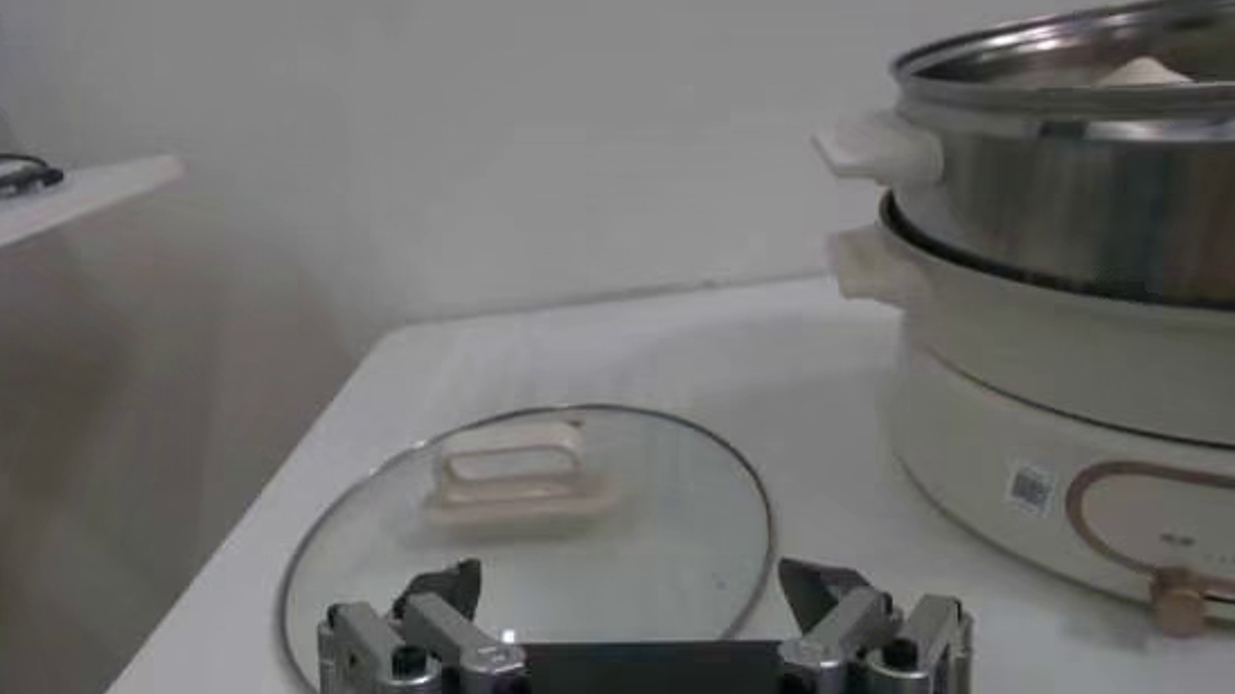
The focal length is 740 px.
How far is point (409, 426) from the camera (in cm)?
58.2
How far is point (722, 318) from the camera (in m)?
0.67
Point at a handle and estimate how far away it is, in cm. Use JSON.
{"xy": [880, 149], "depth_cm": 32.8}
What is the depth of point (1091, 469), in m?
0.30
